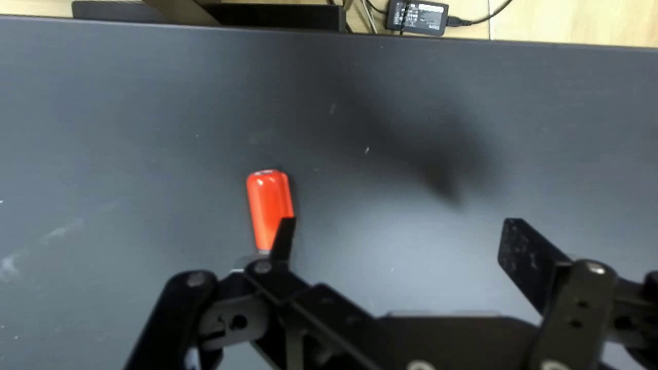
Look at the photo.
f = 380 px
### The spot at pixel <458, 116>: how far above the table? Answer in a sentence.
Relative to the table, the height of the spot at pixel <458, 116> is 0.0 cm.

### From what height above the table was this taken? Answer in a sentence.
The lens's height over the table is 19.2 cm.

